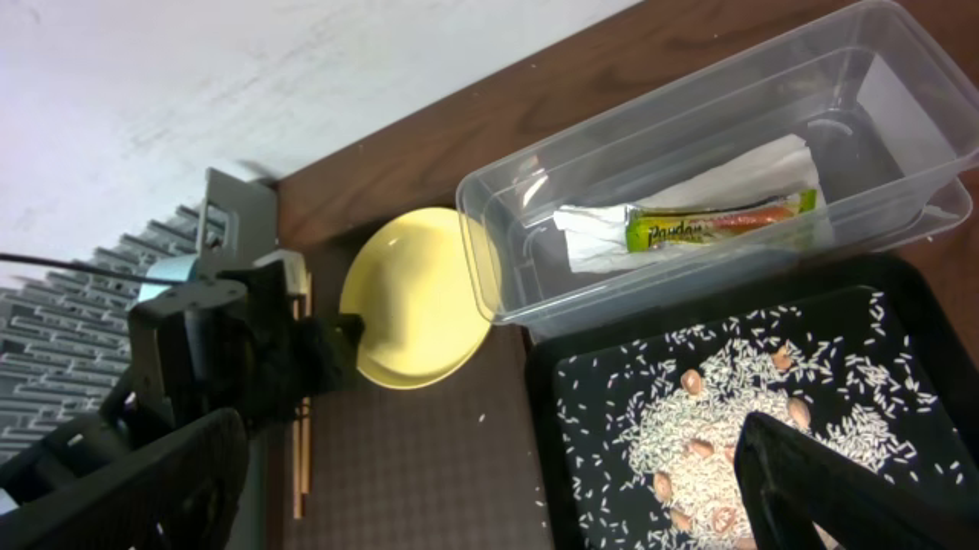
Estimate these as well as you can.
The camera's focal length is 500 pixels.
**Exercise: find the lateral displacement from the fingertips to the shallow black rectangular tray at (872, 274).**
Right by 267 millimetres.

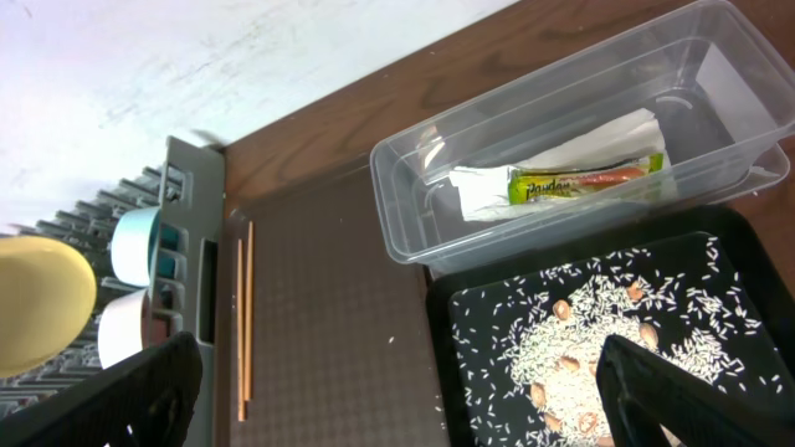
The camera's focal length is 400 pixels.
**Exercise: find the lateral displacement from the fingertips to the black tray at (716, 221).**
Right by 270 millimetres.

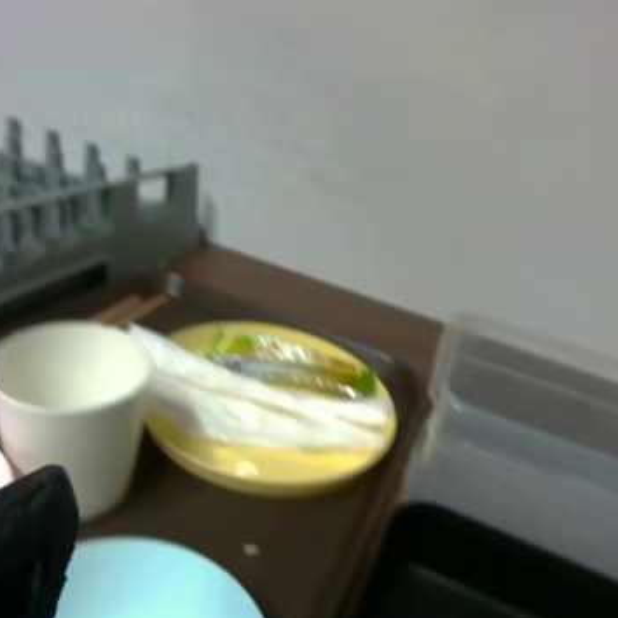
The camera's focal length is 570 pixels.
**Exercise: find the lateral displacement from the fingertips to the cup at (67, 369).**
Left by 153 millimetres.

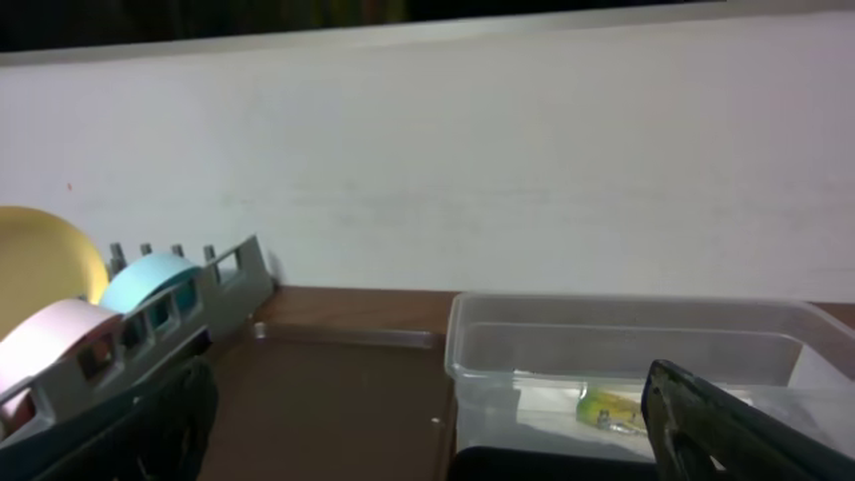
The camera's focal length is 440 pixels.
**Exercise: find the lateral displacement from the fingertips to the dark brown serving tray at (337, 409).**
Left by 86 millimetres.

